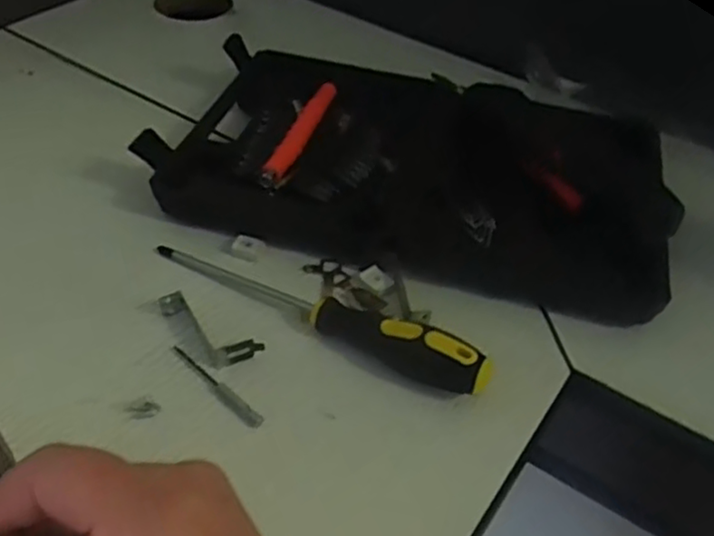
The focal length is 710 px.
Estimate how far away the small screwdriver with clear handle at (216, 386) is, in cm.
39.0
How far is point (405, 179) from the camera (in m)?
0.486
